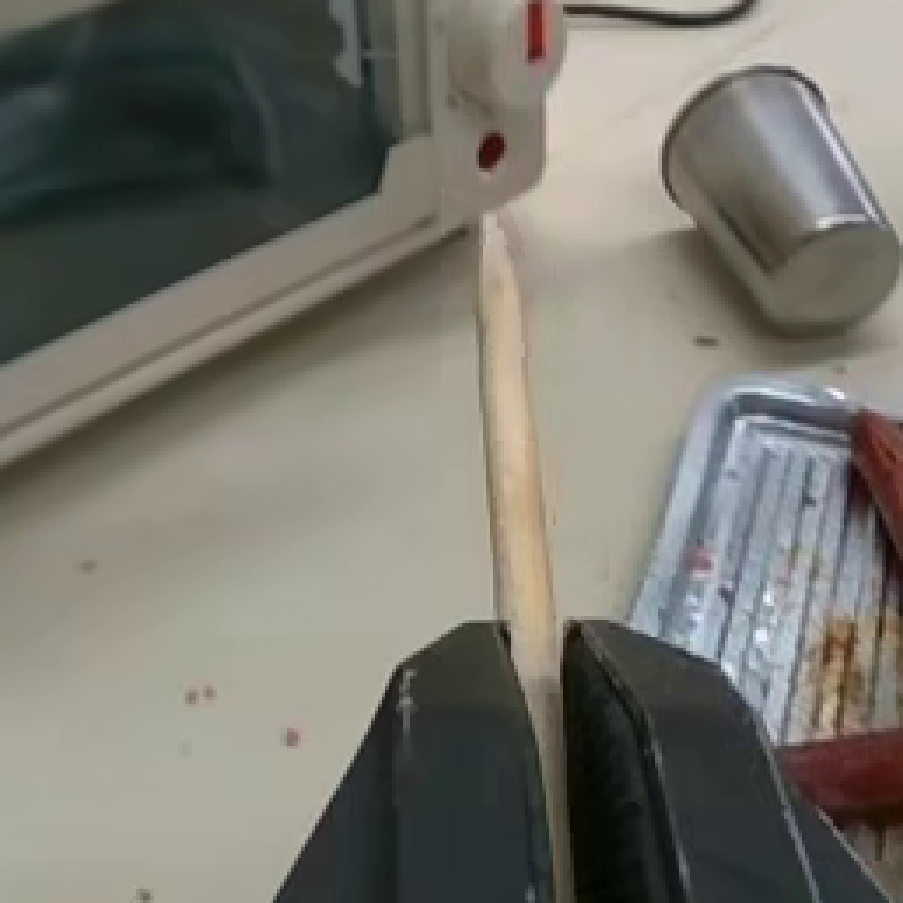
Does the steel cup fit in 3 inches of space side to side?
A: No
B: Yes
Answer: B
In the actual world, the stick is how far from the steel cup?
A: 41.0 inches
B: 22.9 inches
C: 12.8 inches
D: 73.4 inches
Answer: C
